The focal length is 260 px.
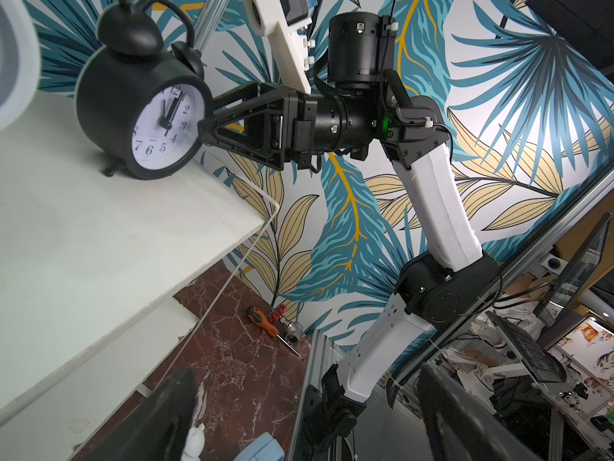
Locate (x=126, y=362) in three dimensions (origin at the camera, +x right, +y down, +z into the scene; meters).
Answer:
(-0.188, 0.128, 0.267)

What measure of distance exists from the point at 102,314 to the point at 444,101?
0.761 meters

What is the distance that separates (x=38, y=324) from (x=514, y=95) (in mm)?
861

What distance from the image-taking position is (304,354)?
2.361 feet

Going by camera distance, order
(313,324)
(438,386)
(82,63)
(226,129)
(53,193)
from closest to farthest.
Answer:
(438,386) → (53,193) → (226,129) → (82,63) → (313,324)

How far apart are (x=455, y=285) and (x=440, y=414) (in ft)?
1.121

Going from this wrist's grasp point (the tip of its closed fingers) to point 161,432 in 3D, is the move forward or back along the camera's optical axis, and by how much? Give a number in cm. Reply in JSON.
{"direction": "back", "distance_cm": 2.3}

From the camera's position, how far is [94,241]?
0.137m

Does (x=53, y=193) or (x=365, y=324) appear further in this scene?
(x=365, y=324)

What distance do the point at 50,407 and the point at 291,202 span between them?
0.613 metres

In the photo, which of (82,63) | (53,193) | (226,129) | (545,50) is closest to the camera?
(53,193)

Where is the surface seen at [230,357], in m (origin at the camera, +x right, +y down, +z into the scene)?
(-0.165, 0.257, 0.558)

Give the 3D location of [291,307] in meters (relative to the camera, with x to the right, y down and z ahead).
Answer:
(-0.050, 0.235, 0.839)

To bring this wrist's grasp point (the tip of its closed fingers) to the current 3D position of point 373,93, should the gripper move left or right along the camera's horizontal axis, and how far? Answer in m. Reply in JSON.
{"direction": "right", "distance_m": 0.078}

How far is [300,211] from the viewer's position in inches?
30.00

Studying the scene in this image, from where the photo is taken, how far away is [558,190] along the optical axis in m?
0.655

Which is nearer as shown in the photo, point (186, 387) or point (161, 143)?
point (186, 387)

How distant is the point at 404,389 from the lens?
33.00 inches

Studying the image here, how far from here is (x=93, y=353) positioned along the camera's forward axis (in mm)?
103

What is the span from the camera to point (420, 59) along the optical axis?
24.73 inches

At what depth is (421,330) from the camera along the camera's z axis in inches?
16.68

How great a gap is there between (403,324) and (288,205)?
0.456 meters

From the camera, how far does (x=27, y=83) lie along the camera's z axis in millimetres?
117

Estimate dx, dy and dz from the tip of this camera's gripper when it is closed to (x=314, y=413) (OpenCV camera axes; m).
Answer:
(0.015, 0.307, 0.442)

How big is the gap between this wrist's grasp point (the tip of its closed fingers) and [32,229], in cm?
14.0

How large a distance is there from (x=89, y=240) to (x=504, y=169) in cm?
82.5

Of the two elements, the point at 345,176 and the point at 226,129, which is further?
the point at 345,176
